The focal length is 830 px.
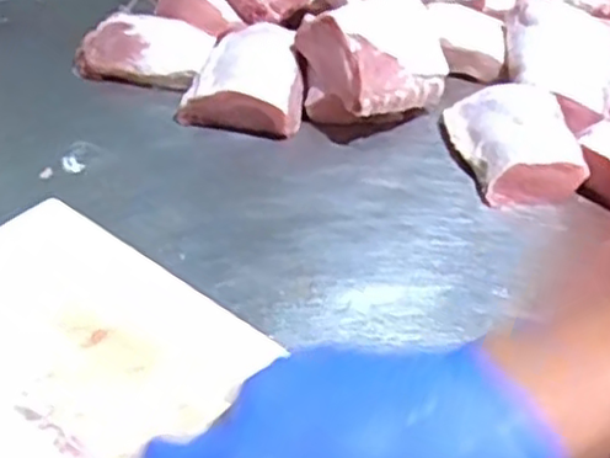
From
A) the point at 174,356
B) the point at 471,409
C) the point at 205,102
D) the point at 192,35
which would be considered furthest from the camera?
the point at 192,35

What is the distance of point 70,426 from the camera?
447mm

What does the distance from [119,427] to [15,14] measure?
97.0 centimetres

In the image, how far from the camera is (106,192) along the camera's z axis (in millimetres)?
902

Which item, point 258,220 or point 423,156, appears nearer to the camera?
point 258,220

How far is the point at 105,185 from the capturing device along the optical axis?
91.2 cm

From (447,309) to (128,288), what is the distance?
0.376 meters

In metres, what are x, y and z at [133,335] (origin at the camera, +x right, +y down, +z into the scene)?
(-0.102, 0.063, 0.491)

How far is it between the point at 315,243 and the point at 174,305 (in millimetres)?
355

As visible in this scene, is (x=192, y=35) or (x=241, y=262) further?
(x=192, y=35)

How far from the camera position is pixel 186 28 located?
1084 mm

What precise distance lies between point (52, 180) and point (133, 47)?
0.242 meters

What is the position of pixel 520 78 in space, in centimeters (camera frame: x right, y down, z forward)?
(26.5, -18.5, 103.9)

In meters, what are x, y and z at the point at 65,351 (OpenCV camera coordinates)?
(-0.140, 0.072, 0.481)

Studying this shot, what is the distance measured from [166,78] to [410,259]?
1.349 ft

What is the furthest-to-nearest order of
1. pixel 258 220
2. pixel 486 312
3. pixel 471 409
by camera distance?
pixel 258 220 > pixel 486 312 > pixel 471 409

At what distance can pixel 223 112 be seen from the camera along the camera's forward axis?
3.235 ft

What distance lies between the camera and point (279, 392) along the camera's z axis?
0.283 metres

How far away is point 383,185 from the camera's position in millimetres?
932

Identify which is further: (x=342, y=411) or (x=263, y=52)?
(x=263, y=52)

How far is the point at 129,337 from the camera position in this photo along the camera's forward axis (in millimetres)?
490

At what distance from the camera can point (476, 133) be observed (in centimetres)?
96.4

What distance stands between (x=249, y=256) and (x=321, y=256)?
73 millimetres
